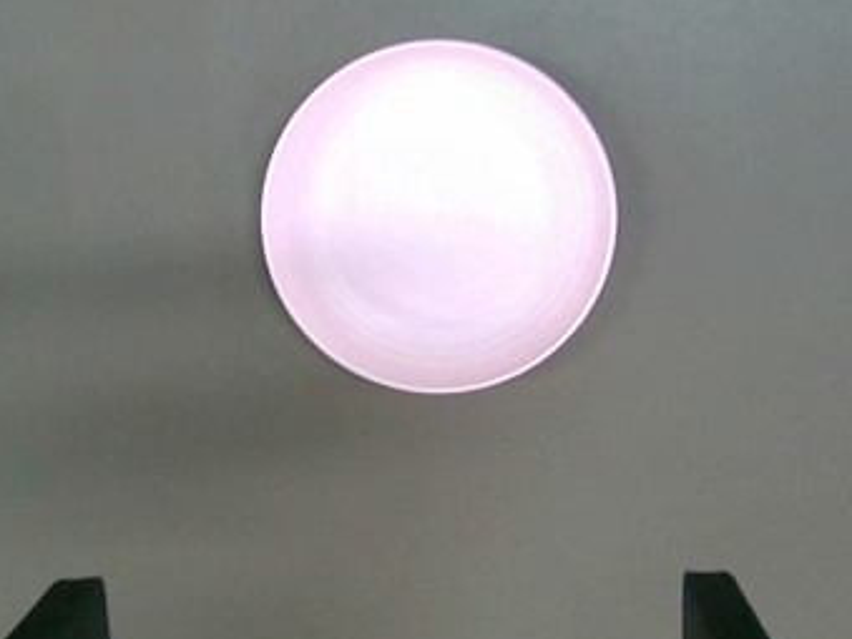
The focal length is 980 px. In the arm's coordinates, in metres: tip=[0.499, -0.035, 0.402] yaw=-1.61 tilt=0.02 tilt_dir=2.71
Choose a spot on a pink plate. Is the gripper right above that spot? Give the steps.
Pink plate: at (441, 194)
Where the gripper would land: (441, 247)
Gap right in the picture ≈ 0.000 m
Gap up in the picture ≈ 0.030 m
Picture right, in the arm's axes = (cos(yaw), sin(yaw)) = (cos(-1.61), sin(-1.61)) = (-0.039, -0.999)
Picture up, in the arm's axes = (-sin(yaw), cos(yaw)) = (0.999, -0.039)
Move = gap right · picture right + gap up · picture up = 0.000 · (-0.039, -0.999) + 0.030 · (0.999, -0.039) = (0.030, -0.001) m
Target = tip + move = (0.499, -0.035) + (0.030, -0.001) = (0.529, -0.036) m
Length of the move = √(0.030² + (-0.001)²) = 0.030 m
Lined up (within 0.02 m)? 0.030 ≥ 0.02, so no
